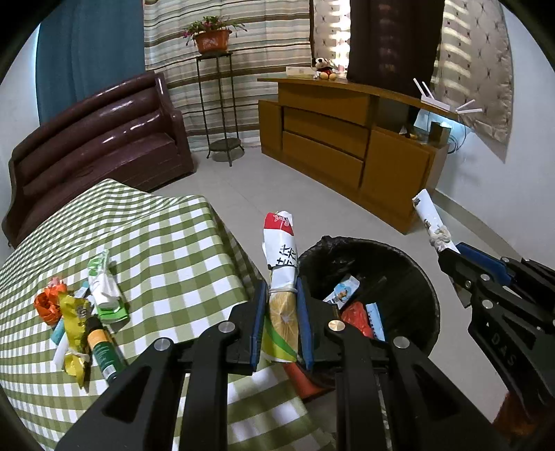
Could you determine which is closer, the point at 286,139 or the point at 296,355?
the point at 296,355

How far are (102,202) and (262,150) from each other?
1.579 m

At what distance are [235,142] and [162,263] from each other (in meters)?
1.690

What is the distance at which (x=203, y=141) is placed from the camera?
1821mm

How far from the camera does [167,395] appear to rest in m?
0.045

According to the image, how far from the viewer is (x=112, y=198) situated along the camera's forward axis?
336 millimetres

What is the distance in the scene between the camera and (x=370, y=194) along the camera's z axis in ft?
3.524

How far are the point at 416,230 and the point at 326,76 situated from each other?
3.662 ft

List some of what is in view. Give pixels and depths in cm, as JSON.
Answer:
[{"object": "soft toy", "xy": [324, 68], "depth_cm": 112.0}, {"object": "bin", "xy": [409, 264], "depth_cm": 27.5}, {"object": "yellow wrapper", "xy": [282, 278], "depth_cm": 11.3}]

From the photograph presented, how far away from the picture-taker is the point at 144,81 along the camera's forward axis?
125.7cm

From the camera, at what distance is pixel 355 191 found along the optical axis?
1.161m

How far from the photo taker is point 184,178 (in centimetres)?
153.8

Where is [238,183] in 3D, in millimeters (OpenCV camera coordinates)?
(-296, -345, 1433)

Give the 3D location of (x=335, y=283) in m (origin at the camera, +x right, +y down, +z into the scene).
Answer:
(0.093, 0.085, 0.342)

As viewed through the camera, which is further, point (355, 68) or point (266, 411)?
point (355, 68)

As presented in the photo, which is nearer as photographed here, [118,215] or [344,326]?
[344,326]

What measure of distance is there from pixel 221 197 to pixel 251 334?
132.3 cm

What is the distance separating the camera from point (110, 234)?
0.704 feet
